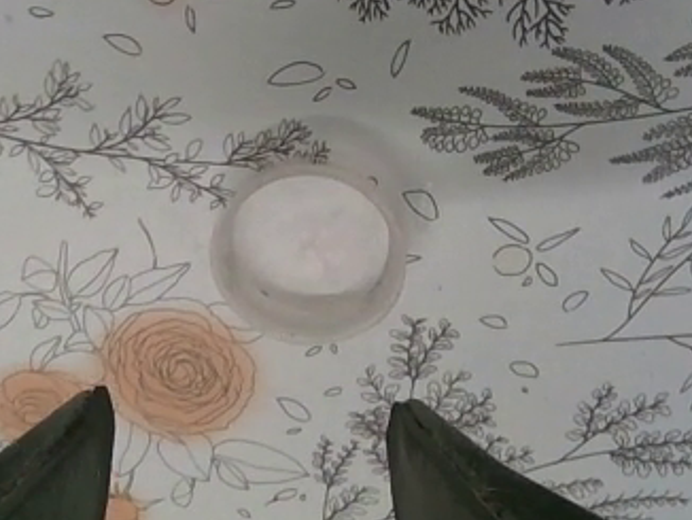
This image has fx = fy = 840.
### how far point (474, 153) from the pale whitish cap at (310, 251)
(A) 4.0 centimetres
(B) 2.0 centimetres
A

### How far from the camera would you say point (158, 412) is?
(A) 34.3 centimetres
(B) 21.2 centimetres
B

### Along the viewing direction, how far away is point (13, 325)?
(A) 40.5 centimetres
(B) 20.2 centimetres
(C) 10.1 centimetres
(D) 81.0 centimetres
B

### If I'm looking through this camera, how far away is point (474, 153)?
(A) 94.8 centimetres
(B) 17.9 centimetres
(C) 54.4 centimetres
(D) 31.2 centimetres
B

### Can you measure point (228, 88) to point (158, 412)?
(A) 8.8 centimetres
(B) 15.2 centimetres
A

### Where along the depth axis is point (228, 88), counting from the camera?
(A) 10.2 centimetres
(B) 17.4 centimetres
B

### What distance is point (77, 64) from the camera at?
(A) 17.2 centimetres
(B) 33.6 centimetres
A

